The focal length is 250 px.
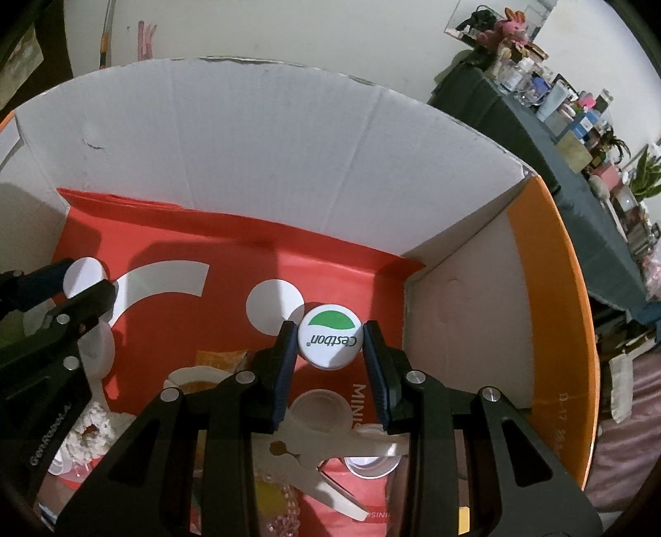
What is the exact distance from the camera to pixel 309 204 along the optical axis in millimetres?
105

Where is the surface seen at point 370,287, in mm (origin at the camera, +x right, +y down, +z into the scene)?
(25, 14, 149)

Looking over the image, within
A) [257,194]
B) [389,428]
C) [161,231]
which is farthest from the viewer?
[161,231]

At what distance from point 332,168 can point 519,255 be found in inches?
3.09

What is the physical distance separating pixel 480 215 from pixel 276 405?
0.353 ft

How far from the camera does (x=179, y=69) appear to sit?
2.07 inches

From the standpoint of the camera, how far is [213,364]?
109 mm

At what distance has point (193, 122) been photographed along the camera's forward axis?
0.235 ft

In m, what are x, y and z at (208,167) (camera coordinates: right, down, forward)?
(-0.049, -0.039, 0.091)

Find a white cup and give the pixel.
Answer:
(318, 408)

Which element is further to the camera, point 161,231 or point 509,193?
point 161,231

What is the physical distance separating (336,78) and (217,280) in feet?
0.381

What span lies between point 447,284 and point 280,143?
105mm

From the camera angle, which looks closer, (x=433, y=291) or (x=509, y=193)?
(x=509, y=193)

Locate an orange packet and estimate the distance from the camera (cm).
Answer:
(218,359), 11.2 cm

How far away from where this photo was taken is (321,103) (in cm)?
6.5

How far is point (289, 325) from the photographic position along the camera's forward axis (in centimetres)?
11.2

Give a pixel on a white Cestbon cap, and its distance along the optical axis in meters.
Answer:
(330,342), 0.113 meters

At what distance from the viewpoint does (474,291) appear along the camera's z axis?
0.103 metres

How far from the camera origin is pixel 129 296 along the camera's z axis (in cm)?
11.4
